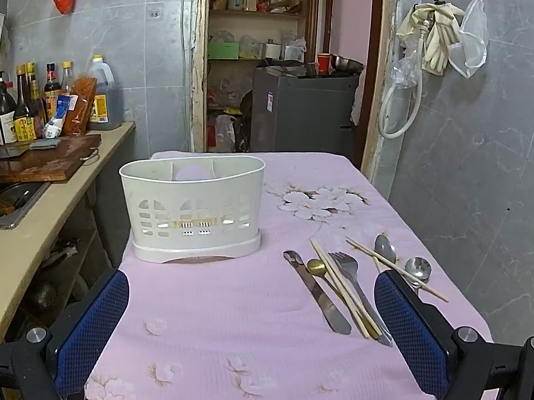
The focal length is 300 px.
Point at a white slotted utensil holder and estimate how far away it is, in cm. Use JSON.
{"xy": [192, 209], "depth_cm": 36.1}
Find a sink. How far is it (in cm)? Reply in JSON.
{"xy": [11, 200], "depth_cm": 47.6}
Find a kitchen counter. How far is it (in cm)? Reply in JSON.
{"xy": [30, 236], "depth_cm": 38.8}
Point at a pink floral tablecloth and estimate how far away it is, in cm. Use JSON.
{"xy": [237, 333], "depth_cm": 29.1}
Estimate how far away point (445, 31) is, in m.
0.712
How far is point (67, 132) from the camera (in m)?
0.805
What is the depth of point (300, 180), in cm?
64.4
